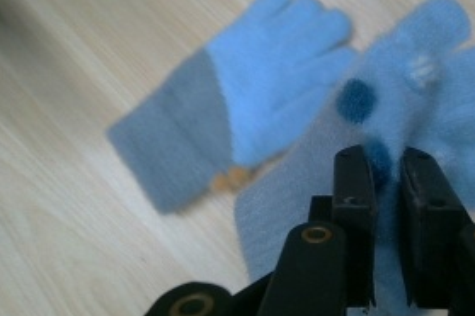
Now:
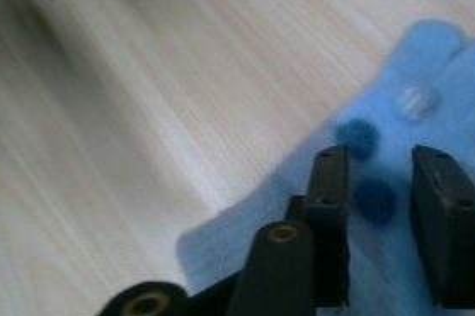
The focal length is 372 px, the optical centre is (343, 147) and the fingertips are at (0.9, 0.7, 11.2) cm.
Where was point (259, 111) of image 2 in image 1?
[153, 45]
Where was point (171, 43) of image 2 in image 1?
[85, 1]
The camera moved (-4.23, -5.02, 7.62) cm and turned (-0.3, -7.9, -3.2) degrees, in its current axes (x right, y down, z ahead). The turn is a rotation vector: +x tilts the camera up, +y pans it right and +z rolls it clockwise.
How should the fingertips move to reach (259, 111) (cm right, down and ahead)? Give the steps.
In image 1: (153, 45)
Lens distortion: small
With the camera's turn undone = (153, 45) rotated by (0.3, 7.9, 3.2) degrees = (219, 40)
Disparity in y = 40 − 111 = -71 px
Pixels from centre = 40 − 147 = -107 px
Depth = (focal length × move down − pixels from centre × move ahead) / disparity = (372 × (-5.02) − (-107) × 7.62) / (-71) = (-1867.44 − (-815.34)) / (-71) = -1052.1 / (-71) = 14.8 cm
Right of the camera = (x − centre x) × depth / focal length = (259 − 343) × 14.8 / 372 = -3.3 cm
Down from the camera = (y − centre y) × depth / focal length = (111 − 147) × 14.8 / 372 = -1.4 cm
From the fingertips = (right, down, depth) − fingertips = (-3.3, -1.4, 14.8) − (0.9, 0.7, 11.2) = (-4.2, -2.1, 3.6) cm
Between the fingers? no
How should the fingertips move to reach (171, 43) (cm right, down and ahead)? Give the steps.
In image 1: (85, 1)
Lens distortion: small
With the camera's turn undone = (85, 1) rotated by (0.3, 7.9, 3.2) degrees = (162, -2)
Disparity in y = -2 − 43 = -45 px
Pixels from centre = -2 − 147 = -149 px
Depth = (focal length × move down − pixels from centre × move ahead) / disparity = (372 × (-5.02) − (-149) × 7.62) / (-45) = (-1867.44 − (-1135.38)) / (-45) = -732.06 / (-45) = 16.3 cm
Right of the camera = (x − centre x) × depth / focal length = (171 − 343) × 16.3 / 372 = -7.5 cm
Down from the camera = (y − centre y) × depth / focal length = (43 − 147) × 16.3 / 372 = -4.6 cm
From the fingertips = (right, down, depth) − fingertips = (-7.5, -4.6, 16.3) − (0.9, 0.7, 11.2) = (-8.4, -5.3, 5.1) cm
Between the fingers? no
